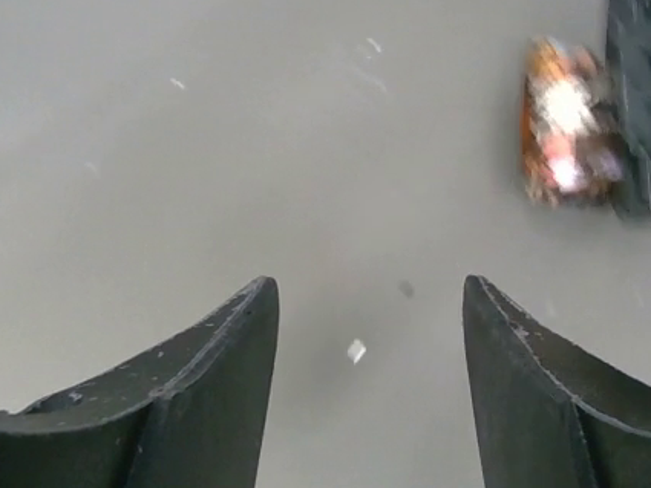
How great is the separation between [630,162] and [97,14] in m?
0.235

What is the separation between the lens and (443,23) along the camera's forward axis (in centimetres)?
29.0

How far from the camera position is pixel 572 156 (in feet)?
0.748

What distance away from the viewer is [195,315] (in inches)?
10.06

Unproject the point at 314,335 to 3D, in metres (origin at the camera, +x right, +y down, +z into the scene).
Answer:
(-0.004, 0.038, 0.258)

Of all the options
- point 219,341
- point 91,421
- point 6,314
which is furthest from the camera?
point 6,314

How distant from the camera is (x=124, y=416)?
7.1 centimetres

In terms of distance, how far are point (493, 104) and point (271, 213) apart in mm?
120

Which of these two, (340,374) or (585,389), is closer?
(585,389)

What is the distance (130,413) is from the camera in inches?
2.88

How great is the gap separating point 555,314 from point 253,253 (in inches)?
5.45

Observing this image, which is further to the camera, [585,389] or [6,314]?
[6,314]

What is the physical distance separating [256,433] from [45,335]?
154mm

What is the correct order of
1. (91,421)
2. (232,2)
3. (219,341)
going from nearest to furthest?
(91,421) → (219,341) → (232,2)

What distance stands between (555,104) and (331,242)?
11.1 cm

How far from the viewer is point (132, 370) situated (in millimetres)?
92

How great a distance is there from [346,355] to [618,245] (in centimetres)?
14.0

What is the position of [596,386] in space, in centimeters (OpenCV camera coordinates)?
(3.8, 2.0, 8.1)

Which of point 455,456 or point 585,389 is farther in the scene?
point 455,456

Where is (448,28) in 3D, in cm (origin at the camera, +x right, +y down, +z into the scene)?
(6.1, -10.8, 28.9)

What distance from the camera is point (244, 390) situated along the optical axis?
11.5 centimetres

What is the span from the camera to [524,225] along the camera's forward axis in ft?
0.899

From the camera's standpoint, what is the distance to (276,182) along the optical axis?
0.880ft
